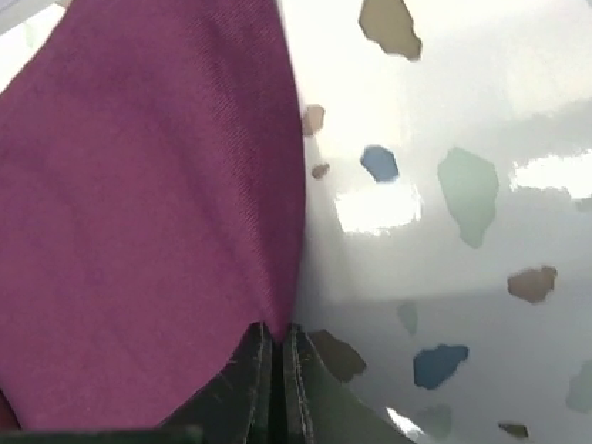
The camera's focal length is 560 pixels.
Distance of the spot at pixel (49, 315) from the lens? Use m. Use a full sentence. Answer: The spot at pixel (49, 315) appears at a camera distance of 0.201 metres.
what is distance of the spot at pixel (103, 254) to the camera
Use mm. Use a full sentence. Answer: The distance from the camera to the spot at pixel (103, 254) is 180 millimetres.
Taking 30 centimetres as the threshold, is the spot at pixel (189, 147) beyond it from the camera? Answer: nope
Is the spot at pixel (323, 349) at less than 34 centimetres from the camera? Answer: yep
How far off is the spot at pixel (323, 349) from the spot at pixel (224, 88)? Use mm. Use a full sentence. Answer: The spot at pixel (323, 349) lies at a distance from the spot at pixel (224, 88) of about 71 millimetres.
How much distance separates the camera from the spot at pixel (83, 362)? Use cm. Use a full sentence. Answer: From the lens, the spot at pixel (83, 362) is about 19.4 centimetres away.
